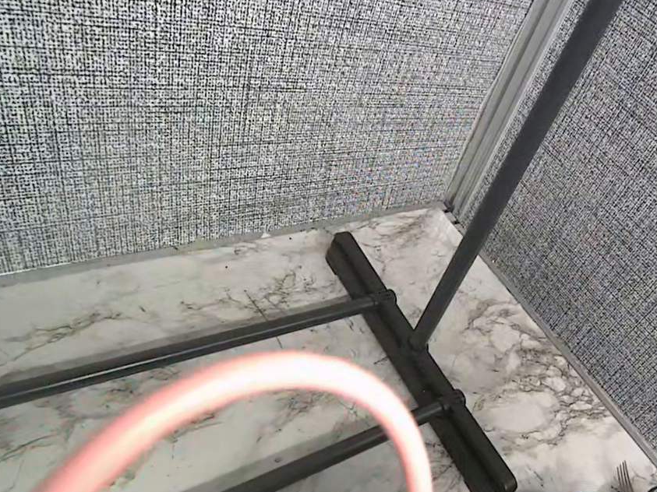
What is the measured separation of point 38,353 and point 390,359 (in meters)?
0.357

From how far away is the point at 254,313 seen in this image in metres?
0.627

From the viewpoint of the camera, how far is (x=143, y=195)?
643mm

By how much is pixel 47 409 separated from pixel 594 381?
70.7 cm

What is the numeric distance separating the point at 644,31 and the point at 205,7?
0.526m

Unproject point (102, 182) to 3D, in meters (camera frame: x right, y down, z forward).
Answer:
(-0.233, -0.059, 0.613)

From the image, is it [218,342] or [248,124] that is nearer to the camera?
[218,342]

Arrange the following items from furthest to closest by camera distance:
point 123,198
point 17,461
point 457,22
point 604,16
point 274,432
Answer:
point 457,22 → point 123,198 → point 274,432 → point 17,461 → point 604,16

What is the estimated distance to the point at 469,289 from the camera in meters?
0.754

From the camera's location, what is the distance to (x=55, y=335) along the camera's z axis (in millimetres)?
550

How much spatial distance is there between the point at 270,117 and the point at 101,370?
328 millimetres

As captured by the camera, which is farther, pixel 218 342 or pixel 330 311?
pixel 330 311

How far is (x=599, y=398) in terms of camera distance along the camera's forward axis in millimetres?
691

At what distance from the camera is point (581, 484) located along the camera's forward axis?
1.852 ft

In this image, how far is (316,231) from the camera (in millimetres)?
751

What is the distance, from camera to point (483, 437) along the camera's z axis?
0.531m

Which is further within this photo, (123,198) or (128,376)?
(123,198)

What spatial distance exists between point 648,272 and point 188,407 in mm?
761

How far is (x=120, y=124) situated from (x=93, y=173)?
0.059 meters

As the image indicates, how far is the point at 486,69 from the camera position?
2.575 ft

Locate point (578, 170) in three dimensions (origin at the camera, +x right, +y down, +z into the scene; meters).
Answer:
(0.371, -0.103, 0.736)

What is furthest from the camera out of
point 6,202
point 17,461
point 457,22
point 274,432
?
point 457,22

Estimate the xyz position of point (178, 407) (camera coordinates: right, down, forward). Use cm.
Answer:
(-1.7, 1.8, 6.3)
